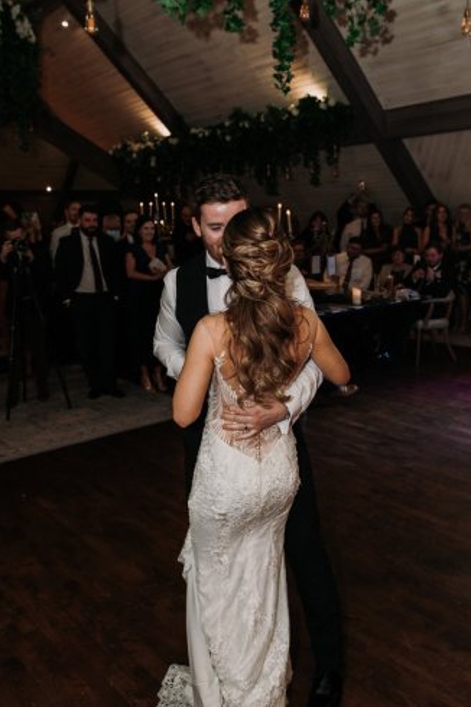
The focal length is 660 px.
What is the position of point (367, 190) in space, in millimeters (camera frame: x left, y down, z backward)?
(-1970, -2433, -9917)

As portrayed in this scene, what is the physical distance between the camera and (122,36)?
9.74 metres

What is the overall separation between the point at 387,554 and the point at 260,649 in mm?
1460

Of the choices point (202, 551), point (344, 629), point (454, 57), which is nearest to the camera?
point (202, 551)

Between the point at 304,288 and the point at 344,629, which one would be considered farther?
the point at 344,629

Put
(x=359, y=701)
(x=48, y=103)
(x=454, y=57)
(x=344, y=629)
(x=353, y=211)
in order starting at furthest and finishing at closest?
(x=48, y=103)
(x=353, y=211)
(x=454, y=57)
(x=344, y=629)
(x=359, y=701)

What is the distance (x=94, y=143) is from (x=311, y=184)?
4.76m

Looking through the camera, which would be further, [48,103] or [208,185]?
[48,103]

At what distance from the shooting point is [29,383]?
662cm

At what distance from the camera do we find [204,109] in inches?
409

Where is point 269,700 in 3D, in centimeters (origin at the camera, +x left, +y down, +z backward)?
(-10, 99, -189)

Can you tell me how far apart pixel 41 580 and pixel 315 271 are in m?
4.65

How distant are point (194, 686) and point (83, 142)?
11.4 m

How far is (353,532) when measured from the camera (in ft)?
11.1

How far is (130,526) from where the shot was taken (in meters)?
3.52

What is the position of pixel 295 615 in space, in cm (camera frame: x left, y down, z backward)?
(-25, 108, -273)

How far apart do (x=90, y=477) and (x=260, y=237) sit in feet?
10.0

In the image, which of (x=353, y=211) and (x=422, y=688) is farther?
(x=353, y=211)

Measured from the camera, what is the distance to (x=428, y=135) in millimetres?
8417

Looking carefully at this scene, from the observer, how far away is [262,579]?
1.86 m

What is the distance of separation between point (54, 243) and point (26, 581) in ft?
15.8

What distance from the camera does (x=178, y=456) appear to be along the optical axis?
4.56 metres

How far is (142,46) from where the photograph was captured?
968 cm
